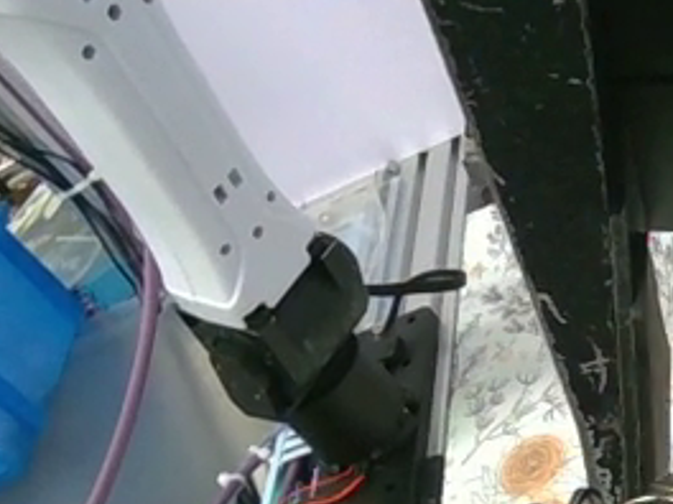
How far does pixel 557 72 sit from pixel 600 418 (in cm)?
5.2

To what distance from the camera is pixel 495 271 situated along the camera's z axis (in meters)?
0.717

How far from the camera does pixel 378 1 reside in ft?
2.716

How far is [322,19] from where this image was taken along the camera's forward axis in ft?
2.773

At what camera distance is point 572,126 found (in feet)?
0.463

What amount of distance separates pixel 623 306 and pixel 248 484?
56.8cm

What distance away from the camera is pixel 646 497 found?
0.158m

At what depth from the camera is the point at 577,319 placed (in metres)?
0.154

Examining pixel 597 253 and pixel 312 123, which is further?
pixel 312 123

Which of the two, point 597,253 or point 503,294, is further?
point 503,294

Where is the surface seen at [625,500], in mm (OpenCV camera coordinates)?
(43, 37, 160)

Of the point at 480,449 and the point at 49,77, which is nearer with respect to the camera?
the point at 49,77

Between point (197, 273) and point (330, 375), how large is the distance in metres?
0.109

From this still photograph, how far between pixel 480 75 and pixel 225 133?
37.6cm

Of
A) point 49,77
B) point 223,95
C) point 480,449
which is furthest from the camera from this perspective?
point 223,95

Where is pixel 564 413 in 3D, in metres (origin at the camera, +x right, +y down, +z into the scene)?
(0.122, 0.086, 0.580)

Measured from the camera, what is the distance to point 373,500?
609 millimetres

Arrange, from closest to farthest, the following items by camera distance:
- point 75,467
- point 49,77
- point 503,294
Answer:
point 49,77 → point 503,294 → point 75,467

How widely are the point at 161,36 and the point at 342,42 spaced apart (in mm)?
397

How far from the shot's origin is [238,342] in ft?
1.850

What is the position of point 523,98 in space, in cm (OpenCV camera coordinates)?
(2.4, -2.0, 14.1)

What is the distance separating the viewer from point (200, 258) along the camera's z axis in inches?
20.61

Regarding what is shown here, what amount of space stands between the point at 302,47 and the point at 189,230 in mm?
381
